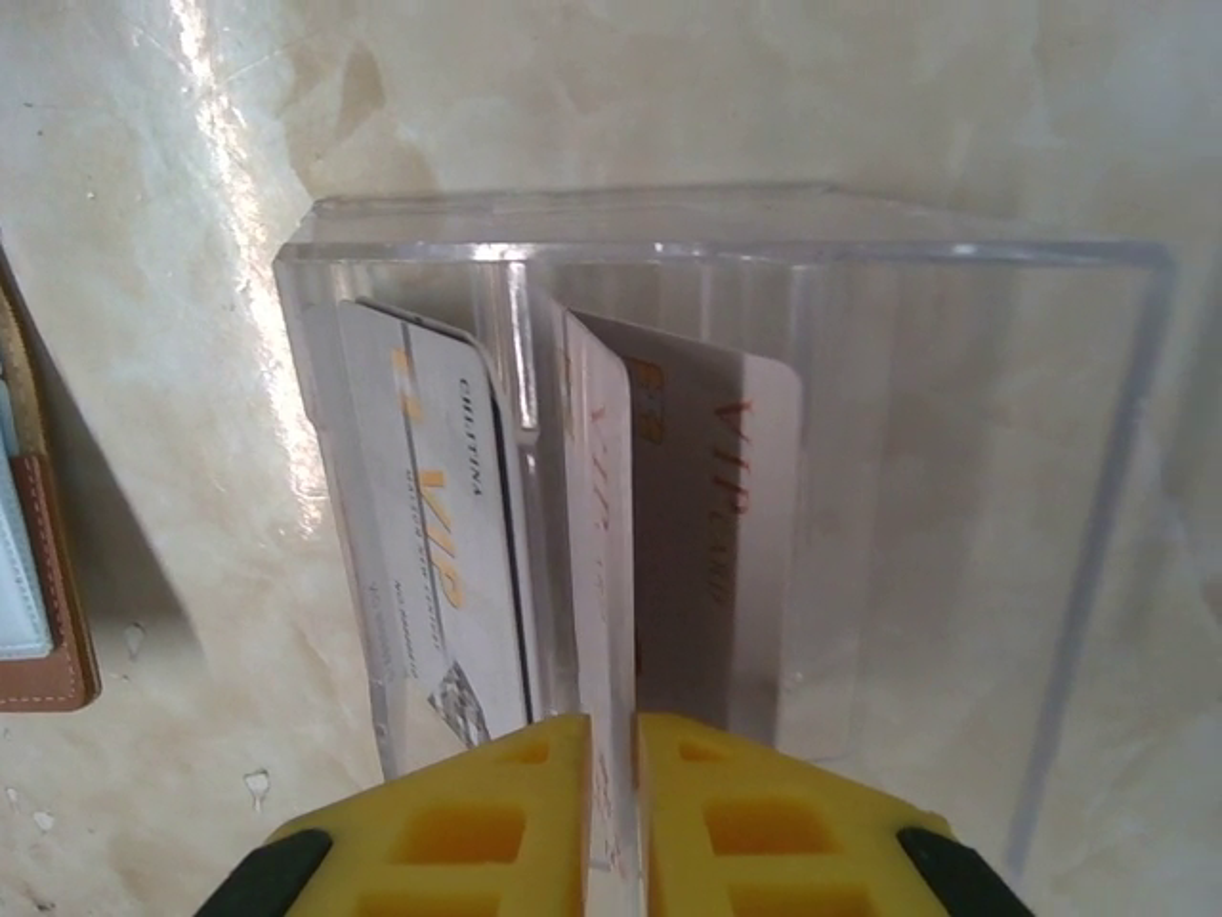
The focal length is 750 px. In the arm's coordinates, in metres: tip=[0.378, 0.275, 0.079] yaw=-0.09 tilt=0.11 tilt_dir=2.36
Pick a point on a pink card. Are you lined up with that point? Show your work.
Pink card: pixel (715, 554)
Going straight down, the gripper lands at: (626, 652)
Offset right in the picture ≈ 0.012 m
Offset up in the picture ≈ 0.020 m
Picture right, in the arm's axes = (cos(yaw), sin(yaw)) = (cos(-0.09), sin(-0.09)) = (0.996, -0.090)
Picture up, in the arm's axes = (-sin(yaw), cos(yaw)) = (0.090, 0.996)
Move = offset right × picture right + offset up × picture up = 0.012 × (0.996, -0.090) + 0.020 × (0.090, 0.996) = (0.014, 0.019) m
New position = tip + move = (0.378, 0.275) + (0.014, 0.019) = (0.392, 0.294) m
Distance to move = √(0.014² + 0.019²) = 0.024 m
Lined up (within 0.02 m)? 0.024 ≥ 0.02, so no
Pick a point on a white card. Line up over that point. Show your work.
White card: pixel (438, 554)
Going straight down, the gripper lands at: (626, 652)
Offset right in the picture ≈ -0.034 m
Offset up in the picture ≈ 0.005 m
Picture right, in the arm's axes = (cos(yaw), sin(yaw)) = (cos(-0.09), sin(-0.09)) = (0.996, -0.090)
Picture up, in the arm's axes = (-sin(yaw), cos(yaw)) = (0.090, 0.996)
Move = offset right × picture right + offset up × picture up = -0.034 × (0.996, -0.090) + 0.005 × (0.090, 0.996) = (-0.033, 0.008) m
New position = tip + move = (0.378, 0.275) + (-0.033, 0.008) = (0.345, 0.283) m
Distance to move = √((-0.033)² + 0.008²) = 0.034 m
Lined up to begin with (within 0.02 m)? 0.034 ≥ 0.02, so no
